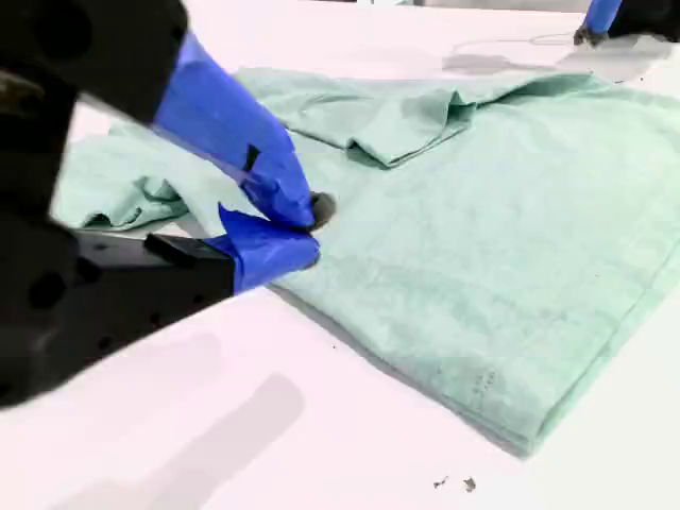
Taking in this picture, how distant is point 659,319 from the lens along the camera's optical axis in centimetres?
17.1

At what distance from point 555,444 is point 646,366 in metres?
0.048

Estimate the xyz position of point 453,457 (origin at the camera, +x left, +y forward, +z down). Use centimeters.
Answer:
(-2.5, 12.9, 6.5)

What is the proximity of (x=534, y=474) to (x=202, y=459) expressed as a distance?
0.091 metres

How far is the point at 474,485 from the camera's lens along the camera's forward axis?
12.4 cm

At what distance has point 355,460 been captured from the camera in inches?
5.09

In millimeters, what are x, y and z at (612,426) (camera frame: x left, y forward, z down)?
(-72, 136, 58)

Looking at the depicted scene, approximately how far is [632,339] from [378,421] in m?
0.095

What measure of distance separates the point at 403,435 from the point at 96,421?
0.305ft

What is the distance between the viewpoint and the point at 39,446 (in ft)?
0.445

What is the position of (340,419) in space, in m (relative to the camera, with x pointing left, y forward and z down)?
(0.007, 0.140, 0.058)

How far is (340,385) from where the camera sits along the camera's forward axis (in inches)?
5.91

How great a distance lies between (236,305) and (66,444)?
69 mm

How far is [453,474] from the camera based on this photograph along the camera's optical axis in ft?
0.412

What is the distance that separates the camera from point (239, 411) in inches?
5.63

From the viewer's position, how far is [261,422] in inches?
5.51

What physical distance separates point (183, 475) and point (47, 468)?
39mm

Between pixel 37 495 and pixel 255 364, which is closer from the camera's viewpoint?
pixel 37 495

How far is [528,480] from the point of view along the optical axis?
0.407ft

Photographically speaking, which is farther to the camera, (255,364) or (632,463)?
(255,364)
